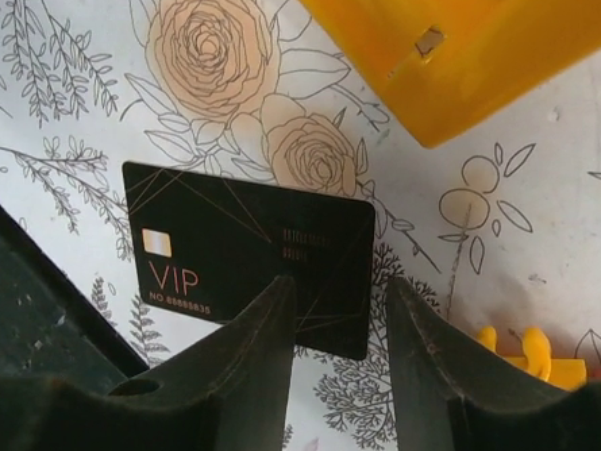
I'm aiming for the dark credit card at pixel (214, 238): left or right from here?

left

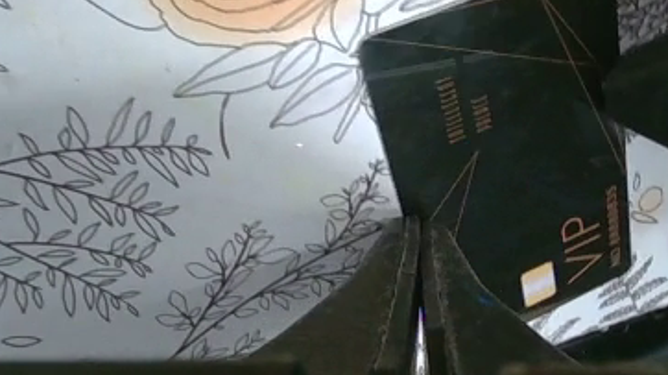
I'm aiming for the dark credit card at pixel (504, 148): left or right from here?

right

